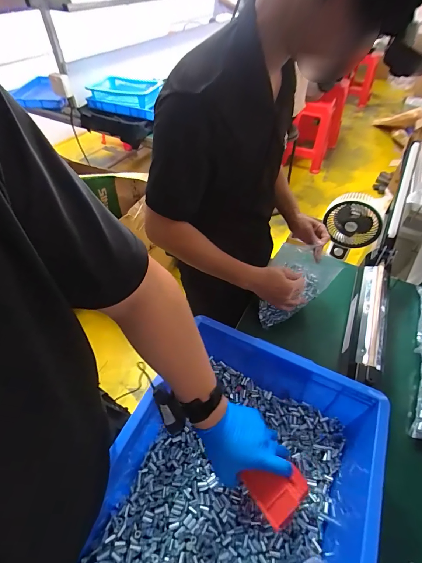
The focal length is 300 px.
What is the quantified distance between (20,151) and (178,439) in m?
0.521

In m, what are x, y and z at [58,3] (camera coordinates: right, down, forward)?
(-0.605, -1.107, 1.164)

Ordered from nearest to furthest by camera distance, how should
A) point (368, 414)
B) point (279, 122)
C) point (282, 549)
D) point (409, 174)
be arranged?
point (282, 549), point (368, 414), point (279, 122), point (409, 174)

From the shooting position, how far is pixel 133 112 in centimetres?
134.0

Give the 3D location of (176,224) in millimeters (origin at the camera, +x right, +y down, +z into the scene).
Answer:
(-63, -106, 544)

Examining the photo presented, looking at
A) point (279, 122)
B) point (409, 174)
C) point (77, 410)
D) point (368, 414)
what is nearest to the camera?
point (77, 410)

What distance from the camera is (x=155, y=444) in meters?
0.532

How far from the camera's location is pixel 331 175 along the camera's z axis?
2497mm

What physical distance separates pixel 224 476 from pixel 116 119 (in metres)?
1.454

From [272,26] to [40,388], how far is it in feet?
2.485

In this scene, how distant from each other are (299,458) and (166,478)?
0.240 m

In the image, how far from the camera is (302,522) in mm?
482

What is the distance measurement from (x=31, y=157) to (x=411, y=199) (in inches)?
39.12

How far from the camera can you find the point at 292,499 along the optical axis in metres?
0.420

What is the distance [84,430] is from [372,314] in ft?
2.077

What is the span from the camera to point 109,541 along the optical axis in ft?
1.414

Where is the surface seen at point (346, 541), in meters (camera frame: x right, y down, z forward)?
(0.213, 0.408, 0.470)

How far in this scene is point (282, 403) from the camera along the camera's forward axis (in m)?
0.583

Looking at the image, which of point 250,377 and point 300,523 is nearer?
point 300,523

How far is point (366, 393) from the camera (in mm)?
478

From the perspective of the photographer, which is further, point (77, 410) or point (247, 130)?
point (247, 130)

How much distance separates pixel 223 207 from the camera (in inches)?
23.99
